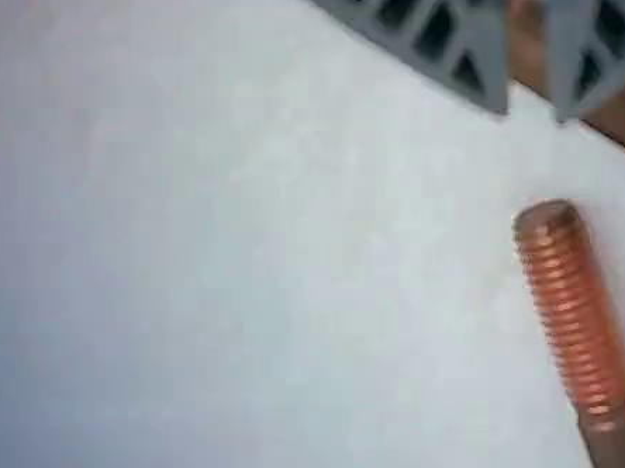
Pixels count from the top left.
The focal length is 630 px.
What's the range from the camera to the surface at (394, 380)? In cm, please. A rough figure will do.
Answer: 17 centimeters
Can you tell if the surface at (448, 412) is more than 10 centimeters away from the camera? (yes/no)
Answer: yes
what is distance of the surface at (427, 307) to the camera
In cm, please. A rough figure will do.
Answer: 18 centimeters
